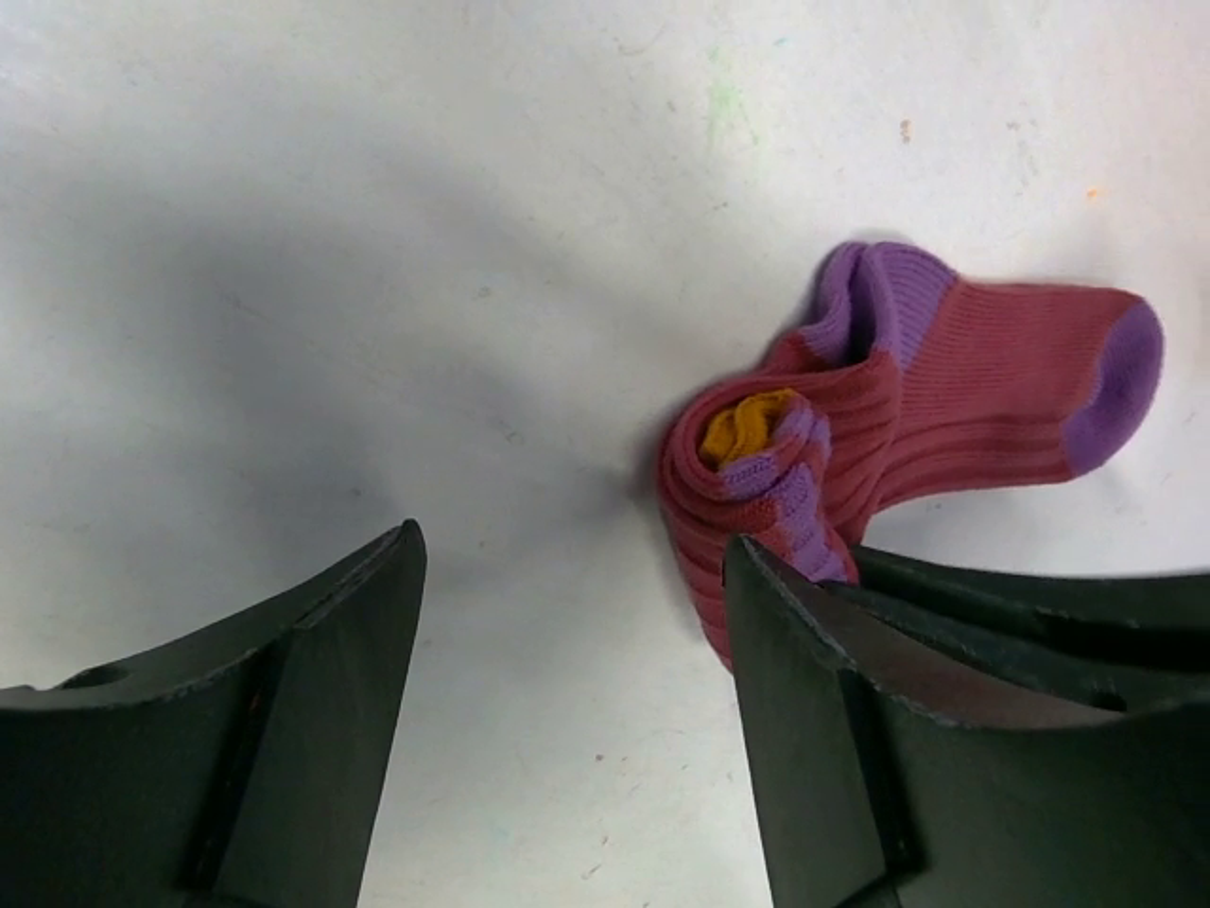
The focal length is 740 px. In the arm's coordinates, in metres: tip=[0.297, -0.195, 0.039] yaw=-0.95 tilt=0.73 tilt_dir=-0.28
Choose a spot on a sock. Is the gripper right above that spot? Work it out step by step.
Sock: at (927, 383)
Where the gripper would land: (503, 487)
Gap right in the picture ≈ 0.139 m
Gap up in the picture ≈ 0.002 m
Picture right, in the arm's axes = (cos(yaw), sin(yaw)) = (cos(-0.95), sin(-0.95)) = (0.582, -0.813)
Picture up, in the arm's axes = (-sin(yaw), cos(yaw)) = (0.813, 0.582)
Move = gap right × picture right + gap up × picture up = 0.139 × (0.582, -0.813) + 0.002 × (0.813, 0.582) = (0.083, -0.112) m
New position = tip + move = (0.297, -0.195) + (0.083, -0.112) = (0.380, -0.307) m
Length of the move = √(0.083² + (-0.112)²) = 0.139 m
Lined up (within 0.02 m)? 0.139 ≥ 0.02, so no
